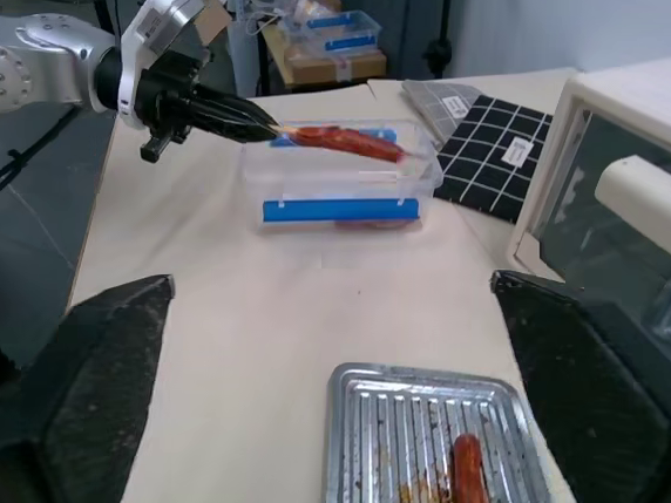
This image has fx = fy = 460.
depth of the surface at column 482, row 144
[A] 1.940 meters
[B] 0.321 meters
[C] 1.065 meters
[D] 0.585 meters
-> D
Now determine: the surface at column 363, row 104 or the surface at column 236, row 109, which is farther from the camera?
[A] the surface at column 236, row 109
[B] the surface at column 363, row 104
-> B
Check whether the surface at column 251, row 408 lies at a greater depth than the surface at column 82, row 379.
[A] Yes
[B] No
-> A
From the camera, how far is the surface at column 381, row 308?
[A] 0.413 meters
[B] 0.230 meters
[C] 0.741 meters
-> A
How far from the surface at column 482, row 144 is the surface at column 381, row 308?
[A] 1.014 meters
[B] 0.542 meters
[C] 0.290 meters
[D] 0.155 meters
-> C
How far is the surface at column 251, row 408 located from the surface at column 553, row 334?
[A] 0.157 meters
[B] 0.287 meters
-> B
From this vantage point, how far off is the surface at column 553, row 334?
[A] 0.506 meters
[B] 0.275 meters
[C] 0.081 meters
[D] 0.149 meters
-> C
